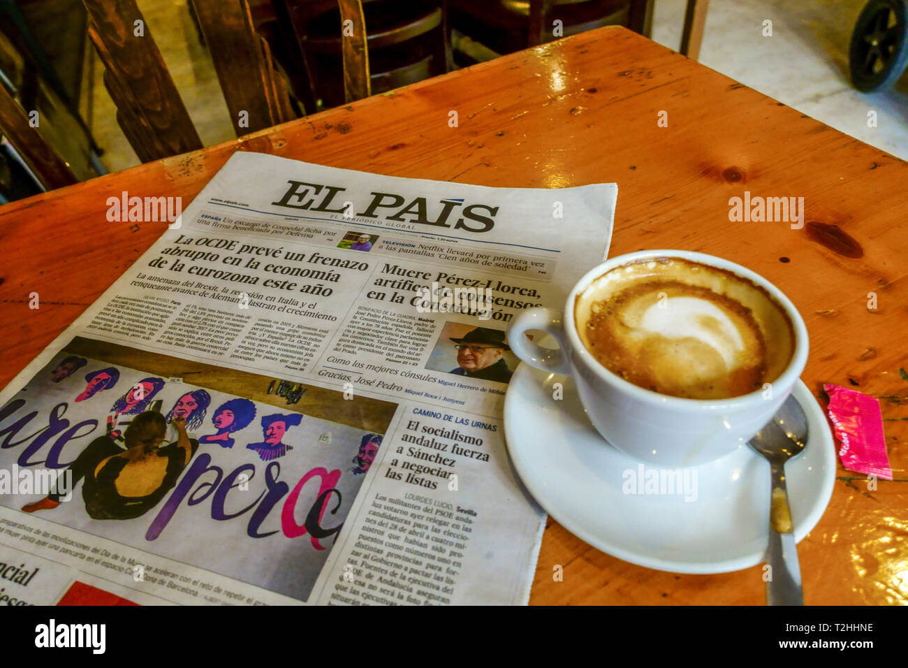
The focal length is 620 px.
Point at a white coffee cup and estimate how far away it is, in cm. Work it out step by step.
Pixel: (649, 408)
Endpoints: (508, 340), (774, 411)
Size in the image = √((774 − 508)² + (411 − 340)²) = 275 px
Real size ≈ 11.5 cm
Depth = focal length × real size / size in the image = 620 × 11.5 / 275 = 25.9 cm
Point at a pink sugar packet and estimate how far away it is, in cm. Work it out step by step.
Pixel: (859, 431)
Endpoints: (840, 386), (881, 477)
Size in the image = √((881 − 840)² + (477 − 386)²) = 100 px
Real size ≈ 4.8 cm
Depth = focal length × real size / size in the image = 620 × 4.8 / 100 = 29.8 cm
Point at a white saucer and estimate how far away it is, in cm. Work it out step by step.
Pixel: (657, 518)
Endpoints: (510, 453), (818, 520)
Size in the image = √((818 − 510)² + (520 − 453)²) = 315 px
Real size ≈ 13.5 cm
Depth = focal length × real size / size in the image = 620 × 13.5 / 315 = 26.6 cm
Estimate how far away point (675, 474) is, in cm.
27.6
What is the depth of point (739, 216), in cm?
41.0
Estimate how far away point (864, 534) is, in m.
0.26
